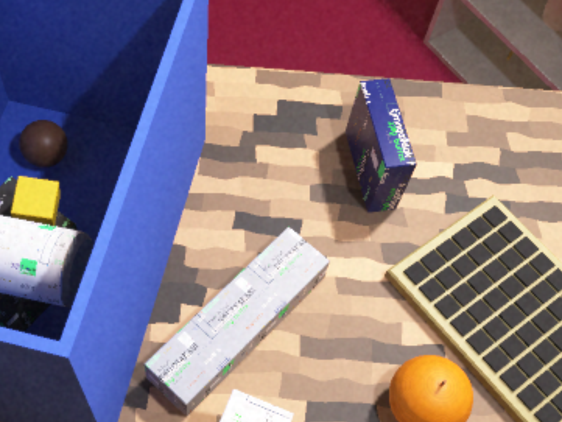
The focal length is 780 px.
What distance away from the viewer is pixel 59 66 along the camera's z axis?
674 mm

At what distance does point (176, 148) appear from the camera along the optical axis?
59.0cm

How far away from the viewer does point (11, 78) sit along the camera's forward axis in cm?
70.4

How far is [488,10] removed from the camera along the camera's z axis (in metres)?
1.65

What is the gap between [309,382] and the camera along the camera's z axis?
2.074 feet

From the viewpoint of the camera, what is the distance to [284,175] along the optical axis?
72.8 centimetres

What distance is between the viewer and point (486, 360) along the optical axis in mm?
639

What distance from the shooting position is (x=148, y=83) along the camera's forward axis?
670 mm
